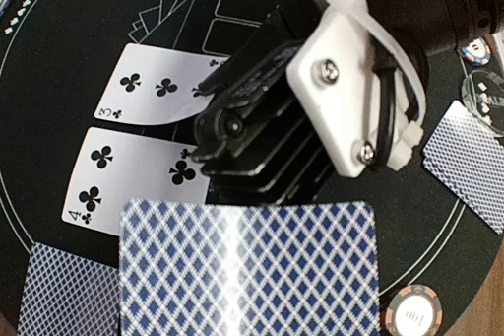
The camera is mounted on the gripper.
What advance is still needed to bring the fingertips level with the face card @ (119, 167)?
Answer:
about 10.5 cm
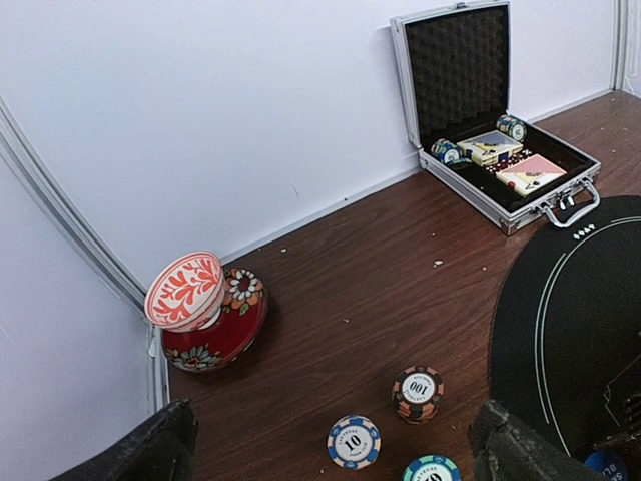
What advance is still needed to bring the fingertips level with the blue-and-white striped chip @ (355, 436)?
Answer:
about 8.6 cm
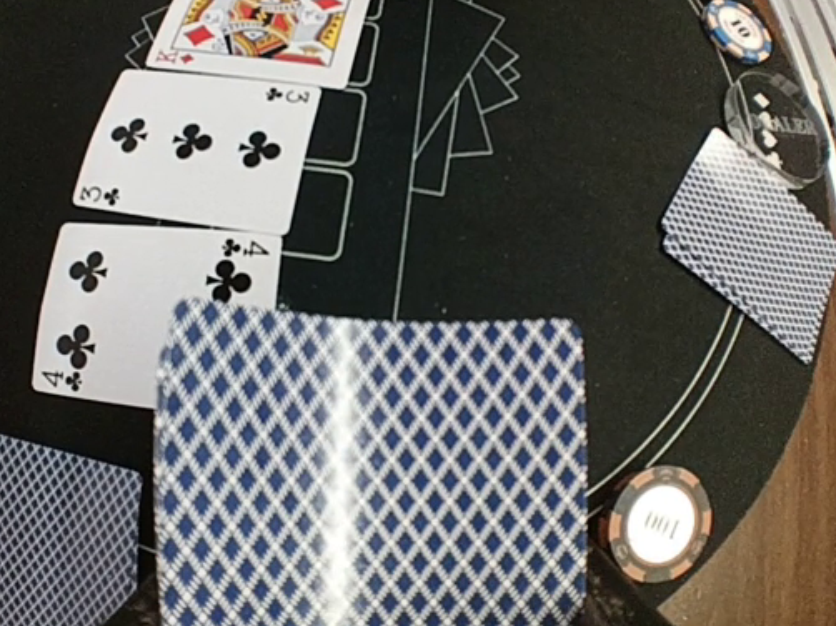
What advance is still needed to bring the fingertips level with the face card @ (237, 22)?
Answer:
about 17.3 cm
